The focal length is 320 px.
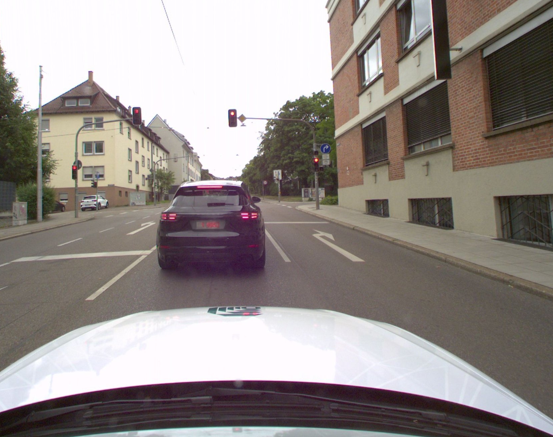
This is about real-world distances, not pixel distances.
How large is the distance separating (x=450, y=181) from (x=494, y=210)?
5.72ft

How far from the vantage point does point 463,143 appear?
9770 mm

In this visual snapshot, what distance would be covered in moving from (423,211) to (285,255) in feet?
24.5

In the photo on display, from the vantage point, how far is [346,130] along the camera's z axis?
60.1 feet

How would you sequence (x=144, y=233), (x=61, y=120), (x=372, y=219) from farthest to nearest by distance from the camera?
(x=61, y=120) → (x=372, y=219) → (x=144, y=233)

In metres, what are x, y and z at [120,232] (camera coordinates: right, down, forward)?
(-5.85, 0.52, 11.47)

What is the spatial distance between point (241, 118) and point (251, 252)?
1509 centimetres

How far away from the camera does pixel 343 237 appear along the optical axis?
32.9 feet

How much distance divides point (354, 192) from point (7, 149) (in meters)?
19.7

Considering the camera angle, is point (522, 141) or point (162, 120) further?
point (162, 120)

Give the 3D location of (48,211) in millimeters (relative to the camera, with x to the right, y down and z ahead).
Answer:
(-13014, -344, 16833)

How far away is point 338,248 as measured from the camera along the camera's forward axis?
8.32 meters

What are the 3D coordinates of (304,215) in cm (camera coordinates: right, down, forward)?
(129, -19, 1748)

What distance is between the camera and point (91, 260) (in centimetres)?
672

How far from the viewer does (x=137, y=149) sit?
4385cm

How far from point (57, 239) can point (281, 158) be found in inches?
1492

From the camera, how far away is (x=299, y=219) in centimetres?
1577

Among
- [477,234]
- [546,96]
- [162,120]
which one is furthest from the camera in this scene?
[162,120]

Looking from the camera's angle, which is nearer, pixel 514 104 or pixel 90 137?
pixel 514 104

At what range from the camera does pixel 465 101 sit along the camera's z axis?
945cm

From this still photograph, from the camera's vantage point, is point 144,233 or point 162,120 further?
point 162,120

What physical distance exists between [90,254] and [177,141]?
62.8m

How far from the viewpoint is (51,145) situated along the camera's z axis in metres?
33.6
